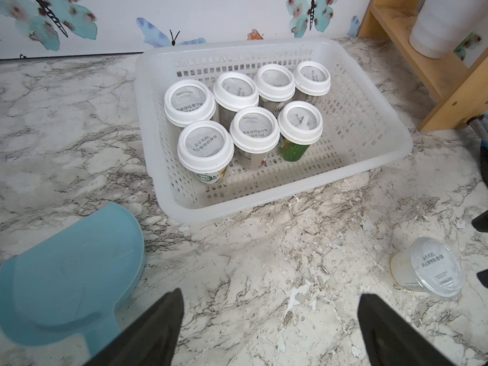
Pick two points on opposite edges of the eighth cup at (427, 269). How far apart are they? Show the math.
True span ~ 7.2 cm
Edge pixels: (422, 291), (436, 239)
Apparent span = sqrt((436 - 422)**2 + (291 - 239)**2) = 54 px
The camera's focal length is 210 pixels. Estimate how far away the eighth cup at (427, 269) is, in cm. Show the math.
Distance from the camera = focal length * true span / apparent span = 210 * 7.2 / 54 = 28.0 cm
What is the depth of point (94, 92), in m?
0.379
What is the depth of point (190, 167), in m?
0.251
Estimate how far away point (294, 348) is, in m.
0.255
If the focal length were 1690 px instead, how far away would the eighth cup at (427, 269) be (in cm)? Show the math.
Distance from the camera = focal length * true span / apparent span = 1690 * 7.2 / 54 = 225.3 cm
